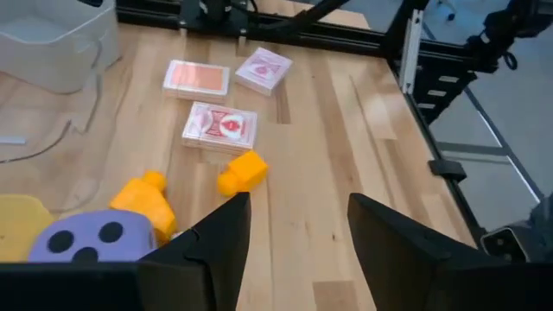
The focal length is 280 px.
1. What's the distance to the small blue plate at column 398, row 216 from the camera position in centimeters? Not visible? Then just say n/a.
n/a
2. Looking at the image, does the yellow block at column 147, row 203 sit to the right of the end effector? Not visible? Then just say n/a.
No
